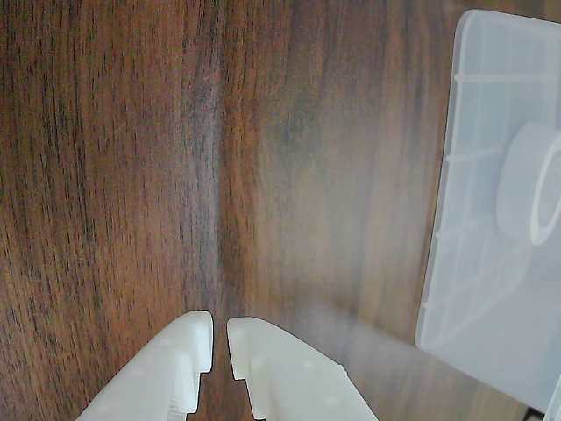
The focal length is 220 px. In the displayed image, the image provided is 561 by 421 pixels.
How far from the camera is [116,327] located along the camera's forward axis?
0.124 metres

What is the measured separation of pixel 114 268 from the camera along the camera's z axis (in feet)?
0.386

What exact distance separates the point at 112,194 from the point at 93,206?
0.011 metres

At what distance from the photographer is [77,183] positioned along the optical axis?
10.5 cm

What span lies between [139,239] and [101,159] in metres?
0.045

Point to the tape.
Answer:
(530,188)

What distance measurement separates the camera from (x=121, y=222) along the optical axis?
115 millimetres

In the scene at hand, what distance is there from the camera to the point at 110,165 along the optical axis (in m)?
0.108

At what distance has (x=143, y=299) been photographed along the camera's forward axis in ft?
0.413

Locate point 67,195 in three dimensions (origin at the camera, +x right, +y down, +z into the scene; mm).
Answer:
(-101, -7, 104)

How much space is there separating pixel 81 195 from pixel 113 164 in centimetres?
2.1

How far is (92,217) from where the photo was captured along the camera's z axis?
0.110 meters

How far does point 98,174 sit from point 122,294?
0.067 m

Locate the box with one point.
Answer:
[464,202]

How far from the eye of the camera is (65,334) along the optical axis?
0.116 m

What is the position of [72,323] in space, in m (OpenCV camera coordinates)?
(-0.110, 0.061, 0.116)
